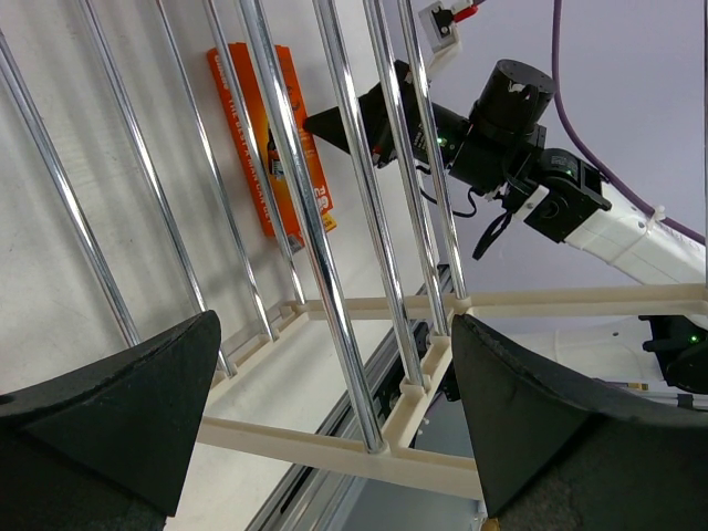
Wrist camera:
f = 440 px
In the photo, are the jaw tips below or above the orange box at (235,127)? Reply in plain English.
In the photo, the jaw tips are below the orange box at (235,127).
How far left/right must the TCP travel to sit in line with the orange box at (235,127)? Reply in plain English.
4.2 inches left, roughly.
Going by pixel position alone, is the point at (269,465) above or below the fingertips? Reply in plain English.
The point at (269,465) appears below the fingertips in the photo.
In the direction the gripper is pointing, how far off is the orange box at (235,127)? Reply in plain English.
Roughly 10.8 inches ahead of the tips.
